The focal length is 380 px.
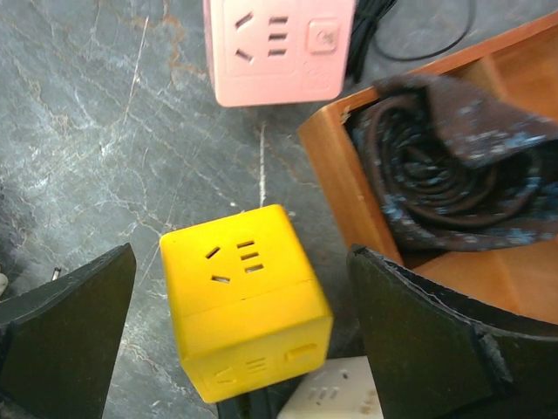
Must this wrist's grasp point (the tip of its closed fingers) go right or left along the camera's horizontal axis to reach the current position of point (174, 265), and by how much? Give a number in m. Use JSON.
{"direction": "left", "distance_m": 0.027}

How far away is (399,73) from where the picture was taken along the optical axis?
0.237 meters

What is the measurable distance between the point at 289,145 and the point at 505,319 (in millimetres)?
158

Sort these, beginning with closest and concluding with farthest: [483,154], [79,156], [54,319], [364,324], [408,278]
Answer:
[54,319]
[408,278]
[364,324]
[483,154]
[79,156]

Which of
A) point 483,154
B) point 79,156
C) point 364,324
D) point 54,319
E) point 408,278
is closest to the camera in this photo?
point 54,319

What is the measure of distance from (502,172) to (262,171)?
0.120 meters

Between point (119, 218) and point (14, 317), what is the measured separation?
134 millimetres

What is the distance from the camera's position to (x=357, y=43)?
0.722 feet

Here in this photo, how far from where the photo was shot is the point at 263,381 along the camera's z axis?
0.167m

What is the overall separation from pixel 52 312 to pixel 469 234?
0.520 feet

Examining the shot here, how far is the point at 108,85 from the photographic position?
20.2cm

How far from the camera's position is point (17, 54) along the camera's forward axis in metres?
0.193

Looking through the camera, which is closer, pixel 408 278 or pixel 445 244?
pixel 408 278

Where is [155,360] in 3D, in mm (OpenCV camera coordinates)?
(-69, 84, 203)

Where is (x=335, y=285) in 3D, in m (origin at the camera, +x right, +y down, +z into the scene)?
(0.032, 0.044, 0.224)

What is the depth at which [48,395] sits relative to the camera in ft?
0.258

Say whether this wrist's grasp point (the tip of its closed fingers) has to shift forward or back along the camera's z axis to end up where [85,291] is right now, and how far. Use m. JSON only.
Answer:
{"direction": "back", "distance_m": 0.051}

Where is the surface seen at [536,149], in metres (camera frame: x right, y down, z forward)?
(0.112, -0.026, 0.175)

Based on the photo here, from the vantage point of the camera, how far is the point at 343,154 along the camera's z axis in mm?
176

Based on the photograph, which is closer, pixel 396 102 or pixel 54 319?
pixel 54 319

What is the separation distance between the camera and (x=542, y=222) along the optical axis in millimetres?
171

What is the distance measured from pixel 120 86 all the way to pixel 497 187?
203mm

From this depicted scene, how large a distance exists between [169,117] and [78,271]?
0.123 metres

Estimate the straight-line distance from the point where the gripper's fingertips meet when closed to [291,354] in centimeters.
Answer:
4.8

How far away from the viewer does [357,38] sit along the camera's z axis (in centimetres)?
22.0

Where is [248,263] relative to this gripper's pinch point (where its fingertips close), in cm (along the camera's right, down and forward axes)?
(0.3, 0.4, 0.3)

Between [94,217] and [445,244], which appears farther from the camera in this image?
[94,217]
